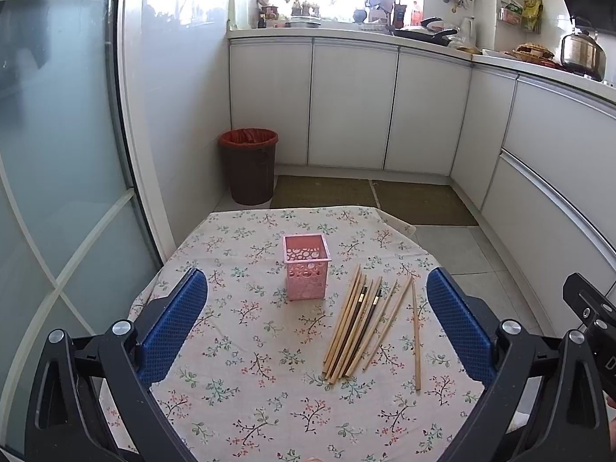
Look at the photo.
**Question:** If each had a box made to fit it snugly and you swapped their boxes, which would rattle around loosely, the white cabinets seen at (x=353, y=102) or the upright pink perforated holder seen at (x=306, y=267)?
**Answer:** the upright pink perforated holder

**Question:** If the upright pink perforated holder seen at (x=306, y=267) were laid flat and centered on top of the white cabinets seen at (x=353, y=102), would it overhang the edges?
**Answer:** no

